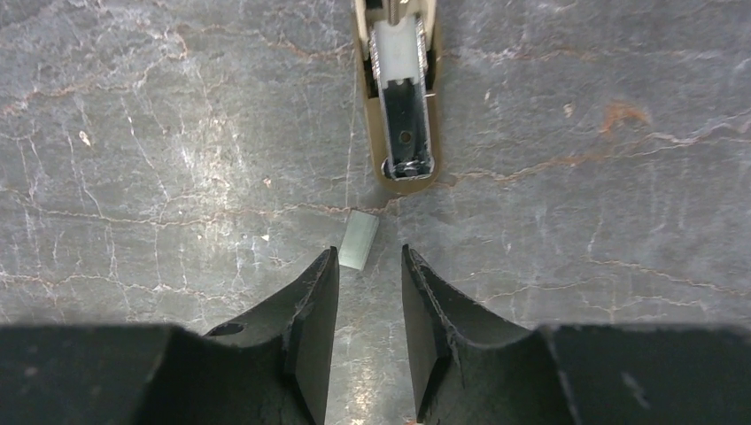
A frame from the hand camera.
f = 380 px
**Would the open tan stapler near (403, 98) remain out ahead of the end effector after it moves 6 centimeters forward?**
no

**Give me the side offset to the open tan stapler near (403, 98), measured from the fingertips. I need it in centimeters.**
right by 1.1

